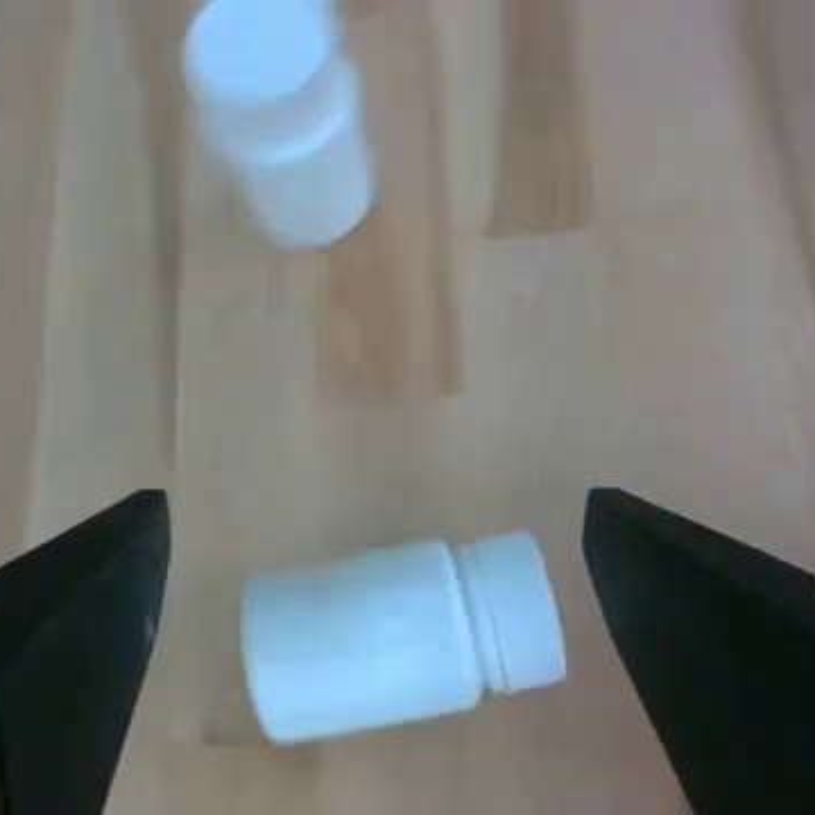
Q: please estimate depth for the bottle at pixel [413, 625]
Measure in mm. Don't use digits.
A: One hundred sixty-two millimetres.
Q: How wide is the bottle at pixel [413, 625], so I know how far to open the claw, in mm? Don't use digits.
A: Thirty-eight millimetres.
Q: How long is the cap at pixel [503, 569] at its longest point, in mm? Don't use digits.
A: Thirty-four millimetres.
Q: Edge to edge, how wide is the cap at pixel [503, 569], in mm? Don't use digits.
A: Nineteen millimetres.
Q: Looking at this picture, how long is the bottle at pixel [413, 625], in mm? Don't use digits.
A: Seventy millimetres.
